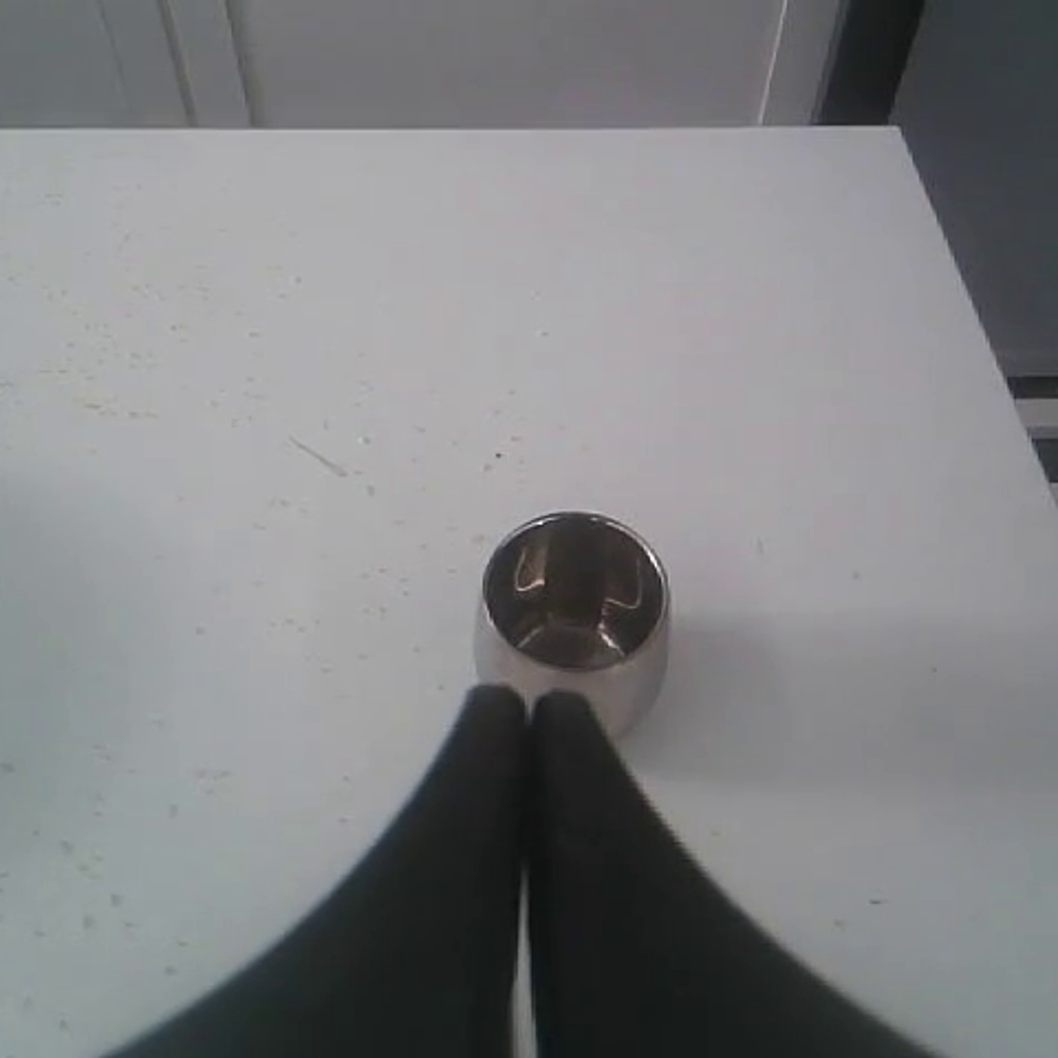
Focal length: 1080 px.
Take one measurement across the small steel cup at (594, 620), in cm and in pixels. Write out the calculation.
Real size ≈ 7.0 cm
Endpoints: (485, 577), (667, 649)
Size in pixels = √((667 − 485)² + (649 − 577)²) = 196 px
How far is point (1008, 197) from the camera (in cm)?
106.1
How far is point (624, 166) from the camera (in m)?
0.658
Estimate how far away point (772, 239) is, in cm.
61.7
